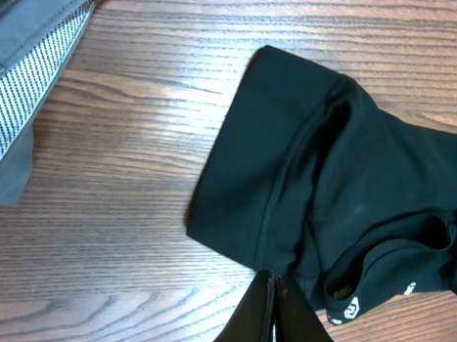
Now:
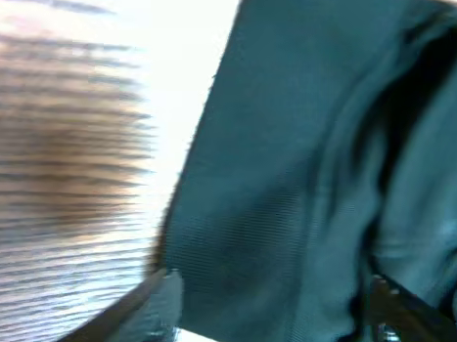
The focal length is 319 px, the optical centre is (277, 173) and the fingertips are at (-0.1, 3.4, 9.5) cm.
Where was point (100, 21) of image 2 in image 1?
[174, 89]
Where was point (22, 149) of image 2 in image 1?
[135, 147]
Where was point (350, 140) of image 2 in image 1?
[299, 154]
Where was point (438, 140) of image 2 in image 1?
[349, 157]
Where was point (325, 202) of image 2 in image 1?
[280, 186]
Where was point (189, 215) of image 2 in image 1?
[208, 185]
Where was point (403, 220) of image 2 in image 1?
[324, 199]
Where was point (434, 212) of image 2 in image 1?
[347, 198]
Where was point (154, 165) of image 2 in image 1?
[193, 158]
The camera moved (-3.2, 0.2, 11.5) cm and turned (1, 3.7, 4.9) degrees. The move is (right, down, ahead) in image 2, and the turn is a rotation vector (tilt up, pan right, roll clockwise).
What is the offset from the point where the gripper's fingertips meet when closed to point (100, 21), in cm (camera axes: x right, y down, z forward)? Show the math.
In image 1: (174, 89)
Lens distortion: small
Without the rotation = (174, 89) rotated by (-1, -3.7, -4.9) degrees = (144, 103)
Disparity in y = 103 - 21 = 82 px
Pixels from centre = 103 - 173 = -70 px
Depth = (focal length * move down - pixels from centre * move ahead) / disparity = (319 * 0.2 - (-70) * 11.5) / 82 = (63.8 - (-805)) / 82 = 868.8 / 82 = 10.6 cm
Right of the camera = (x - centre x) * depth / focal length = (100 - 277) * 10.6 / 319 = -5.9 cm
Down from the camera = (y - centre y) * depth / focal length = (21 - 173) * 10.6 / 319 = -5.1 cm
From the fingertips = (right, down, depth) - fingertips = (-5.9, -5.1, 10.6) - (-0.1, 3.4, 9.5) = (-5.8, -8.5, 1.1) cm
Between the fingers? no
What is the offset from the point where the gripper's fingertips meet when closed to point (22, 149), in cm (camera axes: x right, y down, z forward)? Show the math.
In image 1: (135, 147)
Lens distortion: small
Without the rotation = (135, 147) rotated by (-1, -3.7, -4.9) degrees = (108, 165)
Disparity in x = 108 - 22 = 86 px
Pixels from centre = 108 - 277 = -169 px
Depth = (focal length * move right - pixels from centre * move ahead) / disparity = (319 * (-3.2) - (-169) * 11.5) / 86 = (-1020.8 - (-1943.5)) / 86 = 922.7 / 86 = 10.7 cm
Right of the camera = (x - centre x) * depth / focal length = (22 - 277) * 10.7 / 319 = -8.6 cm
Down from the camera = (y - centre y) * depth / focal length = (149 - 173) * 10.7 / 319 = -0.8 cm
From the fingertips = (right, down, depth) - fingertips = (-8.6, -0.8, 10.7) - (-0.1, 3.4, 9.5) = (-8.5, -4.2, 1.2) cm
Between the fingers? no
